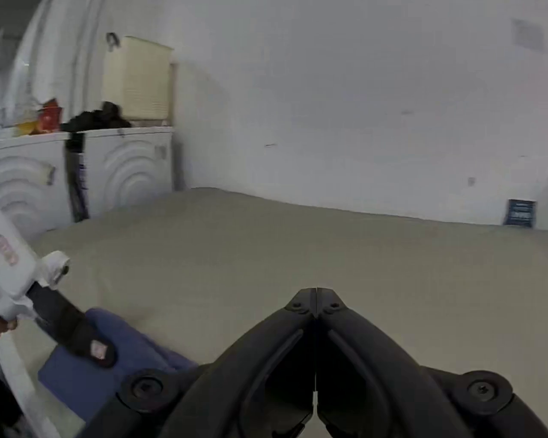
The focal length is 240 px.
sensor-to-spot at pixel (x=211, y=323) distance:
41.8 cm.
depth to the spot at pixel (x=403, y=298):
43.3 cm.
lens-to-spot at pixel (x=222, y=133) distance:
132.6 cm.
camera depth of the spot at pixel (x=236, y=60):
115.4 cm.
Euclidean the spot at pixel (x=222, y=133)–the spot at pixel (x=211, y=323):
114.4 cm.
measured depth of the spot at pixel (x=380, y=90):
88.7 cm.
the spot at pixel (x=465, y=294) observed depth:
39.6 cm.
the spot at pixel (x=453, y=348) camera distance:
28.3 cm.
